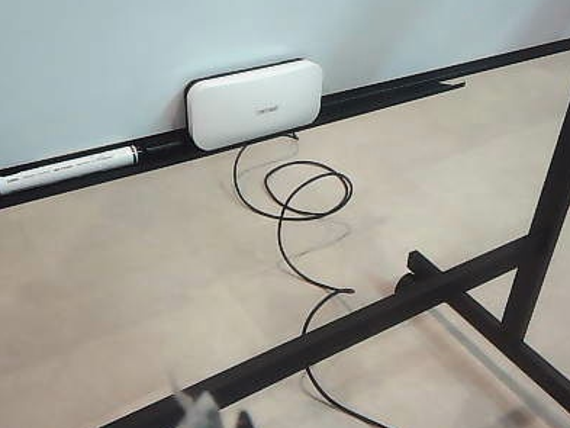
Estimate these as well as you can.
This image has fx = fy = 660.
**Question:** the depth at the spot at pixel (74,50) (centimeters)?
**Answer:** 48.7 cm

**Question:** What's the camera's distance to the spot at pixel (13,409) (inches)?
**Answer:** 45.5 in

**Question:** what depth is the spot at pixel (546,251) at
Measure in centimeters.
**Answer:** 106.3 cm

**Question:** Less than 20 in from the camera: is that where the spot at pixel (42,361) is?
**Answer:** no

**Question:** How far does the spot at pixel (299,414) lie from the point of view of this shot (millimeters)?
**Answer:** 1168 mm

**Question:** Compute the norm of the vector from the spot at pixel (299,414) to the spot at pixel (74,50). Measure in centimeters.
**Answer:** 84.7 cm

